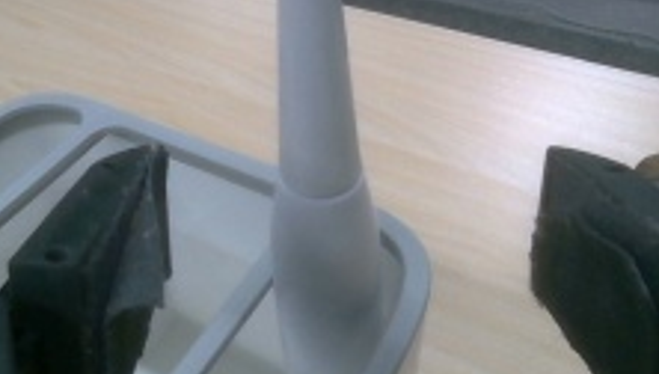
Operator: What's the distance to point (437, 117) from the camera position? Report lengths in centimetres. No need to be exact. Format: JSON
Robot: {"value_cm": 36}
Operator: Estimate depth: the white plastic electric toothbrush at (313, 87). Report lengths in centimetres. No need to be exact. Format: JSON
Robot: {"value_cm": 11}
Operator: Need to know the nearer one: point (206, 51) or point (301, 360). Format: JSON
Robot: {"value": "point (301, 360)"}
Operator: Is the separation between point (60, 51) and the camera under 60 cm? Format: JSON
Robot: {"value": true}
